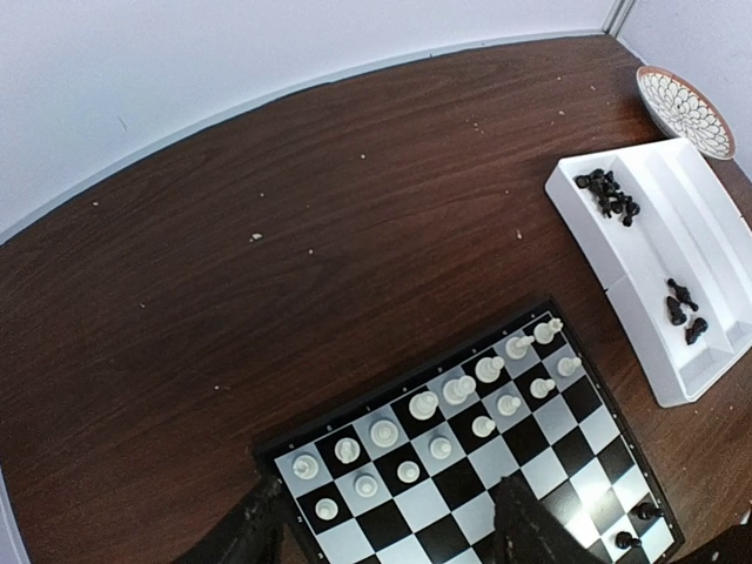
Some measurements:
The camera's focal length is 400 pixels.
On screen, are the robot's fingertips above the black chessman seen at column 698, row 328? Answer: No
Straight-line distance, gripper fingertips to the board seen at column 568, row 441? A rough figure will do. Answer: Approximately 25 centimetres
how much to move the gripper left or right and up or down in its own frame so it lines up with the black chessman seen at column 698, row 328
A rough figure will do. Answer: Right: 33 centimetres, down: 8 centimetres
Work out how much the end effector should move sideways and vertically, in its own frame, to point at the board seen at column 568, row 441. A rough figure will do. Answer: Right: 14 centimetres, down: 14 centimetres
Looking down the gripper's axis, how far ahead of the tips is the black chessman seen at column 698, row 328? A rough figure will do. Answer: Approximately 23 centimetres
